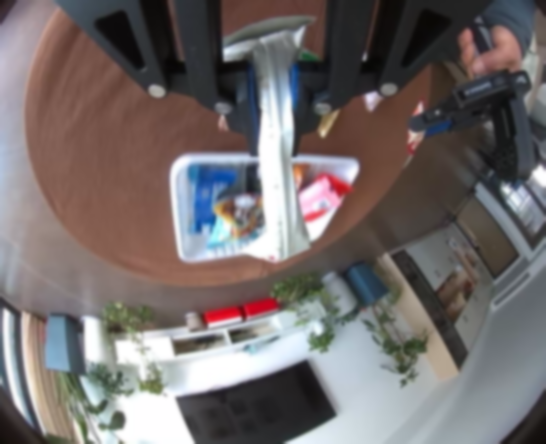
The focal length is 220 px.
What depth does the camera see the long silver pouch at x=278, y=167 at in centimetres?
9.3
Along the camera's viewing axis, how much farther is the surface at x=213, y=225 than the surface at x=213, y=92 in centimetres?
21.9
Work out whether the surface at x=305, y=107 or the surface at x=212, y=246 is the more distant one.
surface at x=212, y=246
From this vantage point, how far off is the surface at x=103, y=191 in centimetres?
21.0
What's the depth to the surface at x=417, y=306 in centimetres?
232.4
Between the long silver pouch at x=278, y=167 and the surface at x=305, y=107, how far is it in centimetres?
2.9
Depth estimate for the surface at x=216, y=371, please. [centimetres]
166.3
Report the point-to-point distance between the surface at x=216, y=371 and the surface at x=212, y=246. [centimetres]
200.8
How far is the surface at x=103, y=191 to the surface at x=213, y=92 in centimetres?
24.1
